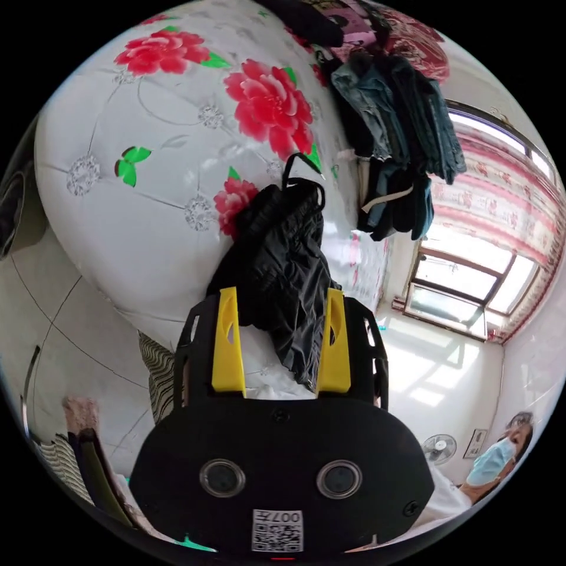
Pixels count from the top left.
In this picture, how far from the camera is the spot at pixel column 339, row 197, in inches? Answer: 19.8 inches
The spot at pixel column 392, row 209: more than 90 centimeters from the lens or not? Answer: nope
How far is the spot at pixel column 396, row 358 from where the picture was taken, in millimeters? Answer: 2510 millimeters
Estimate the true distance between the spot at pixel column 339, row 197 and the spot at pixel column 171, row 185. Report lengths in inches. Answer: 20.4 inches
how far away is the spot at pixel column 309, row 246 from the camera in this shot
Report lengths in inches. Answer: 12.7 inches
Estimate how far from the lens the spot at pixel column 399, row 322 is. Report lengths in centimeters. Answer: 287.8 centimeters
